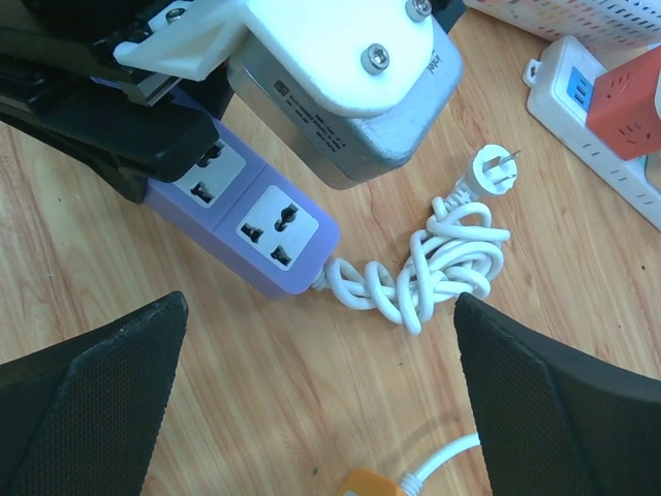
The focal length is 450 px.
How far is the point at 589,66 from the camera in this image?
0.391 meters

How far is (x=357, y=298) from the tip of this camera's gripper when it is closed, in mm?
108

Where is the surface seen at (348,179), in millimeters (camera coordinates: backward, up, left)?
(-113, 17, -5)

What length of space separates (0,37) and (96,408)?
0.369 ft

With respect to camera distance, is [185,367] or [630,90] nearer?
[185,367]

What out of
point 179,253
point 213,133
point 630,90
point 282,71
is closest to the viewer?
point 282,71

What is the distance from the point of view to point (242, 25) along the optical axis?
0.089m

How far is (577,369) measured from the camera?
8.4cm

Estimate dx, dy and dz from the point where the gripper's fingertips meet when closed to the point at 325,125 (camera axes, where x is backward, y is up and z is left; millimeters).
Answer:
(50, 46, -3)

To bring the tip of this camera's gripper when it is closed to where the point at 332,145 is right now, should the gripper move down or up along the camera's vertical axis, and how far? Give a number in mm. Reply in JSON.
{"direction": "up", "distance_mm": 43}

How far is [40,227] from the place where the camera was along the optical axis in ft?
0.678

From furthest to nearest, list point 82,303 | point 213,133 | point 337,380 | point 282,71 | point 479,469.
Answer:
1. point 479,469
2. point 337,380
3. point 82,303
4. point 213,133
5. point 282,71

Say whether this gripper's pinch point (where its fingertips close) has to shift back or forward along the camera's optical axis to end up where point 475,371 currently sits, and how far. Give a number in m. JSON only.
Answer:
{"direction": "back", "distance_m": 0.023}

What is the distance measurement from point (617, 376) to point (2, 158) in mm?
247

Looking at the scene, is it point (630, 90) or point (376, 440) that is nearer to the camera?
point (376, 440)

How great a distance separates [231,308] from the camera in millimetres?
240

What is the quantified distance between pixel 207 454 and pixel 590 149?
0.392m

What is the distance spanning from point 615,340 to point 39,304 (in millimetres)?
430

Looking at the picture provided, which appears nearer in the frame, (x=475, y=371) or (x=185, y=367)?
(x=475, y=371)

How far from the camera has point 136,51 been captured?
10.6 cm

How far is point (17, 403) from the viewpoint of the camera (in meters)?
0.073

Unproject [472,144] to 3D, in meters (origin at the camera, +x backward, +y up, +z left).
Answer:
(-0.349, 0.082, -0.113)

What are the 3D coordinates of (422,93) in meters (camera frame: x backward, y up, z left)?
(-0.100, 0.035, -0.021)

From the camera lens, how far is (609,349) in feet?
1.253

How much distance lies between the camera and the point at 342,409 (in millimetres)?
259

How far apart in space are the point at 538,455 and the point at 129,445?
9.5 centimetres

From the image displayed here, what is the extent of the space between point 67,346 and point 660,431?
0.108 metres
